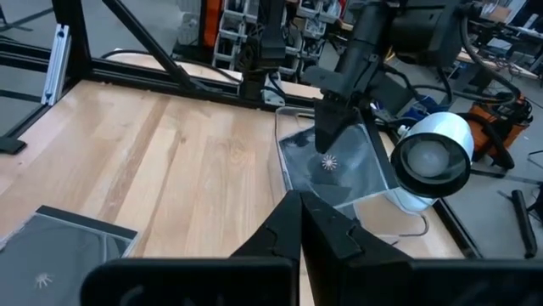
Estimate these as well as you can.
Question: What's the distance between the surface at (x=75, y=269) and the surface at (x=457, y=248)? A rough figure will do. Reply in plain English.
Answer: Looks like 554 mm.

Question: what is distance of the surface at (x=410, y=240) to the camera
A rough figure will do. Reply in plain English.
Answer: Close to 452 mm.

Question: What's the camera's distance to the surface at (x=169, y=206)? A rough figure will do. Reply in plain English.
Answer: Around 388 mm.

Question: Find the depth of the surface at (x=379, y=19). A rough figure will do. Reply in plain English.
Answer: Its depth is about 335 mm.

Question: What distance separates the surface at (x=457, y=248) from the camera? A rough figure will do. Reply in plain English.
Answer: 461 mm or so.

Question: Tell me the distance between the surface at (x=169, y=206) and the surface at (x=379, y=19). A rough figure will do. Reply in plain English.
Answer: Somewhere around 370 mm.

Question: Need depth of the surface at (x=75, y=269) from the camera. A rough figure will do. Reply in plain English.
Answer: I'd say 297 mm.

